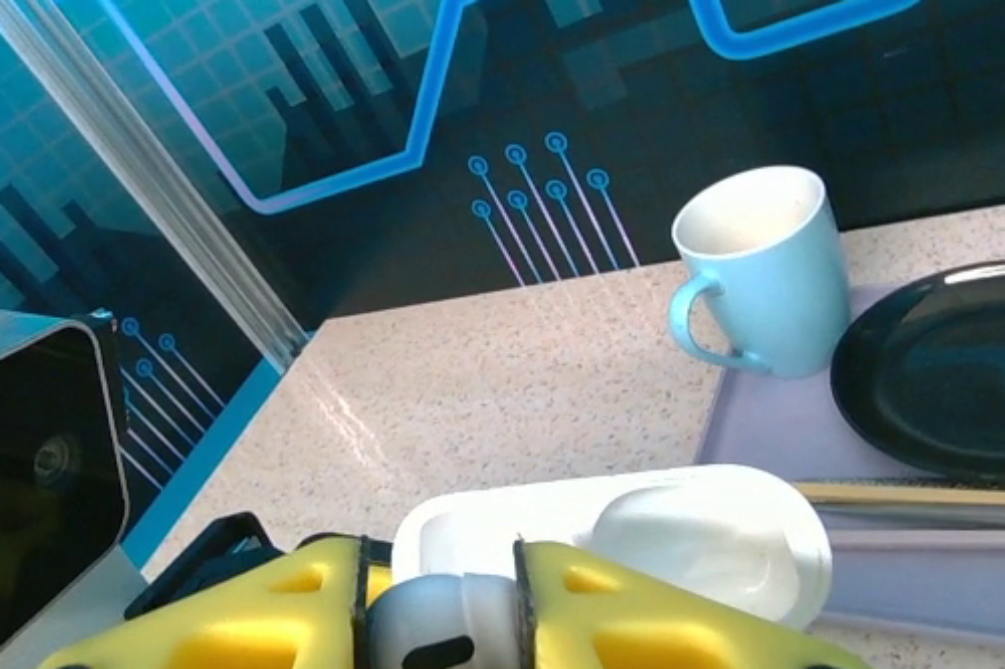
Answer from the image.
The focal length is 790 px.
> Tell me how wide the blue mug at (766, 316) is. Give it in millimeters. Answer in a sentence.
The blue mug at (766, 316) is approximately 85 millimeters in width.
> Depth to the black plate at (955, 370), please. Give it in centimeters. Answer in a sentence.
The distance between the lens and the black plate at (955, 370) is 39.3 centimeters.
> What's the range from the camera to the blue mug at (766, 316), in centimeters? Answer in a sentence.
The depth of the blue mug at (766, 316) is 43.0 centimeters.
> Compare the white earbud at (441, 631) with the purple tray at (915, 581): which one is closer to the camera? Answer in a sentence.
In the depth comparison of the white earbud at (441, 631) and the purple tray at (915, 581), the closer one is the white earbud.
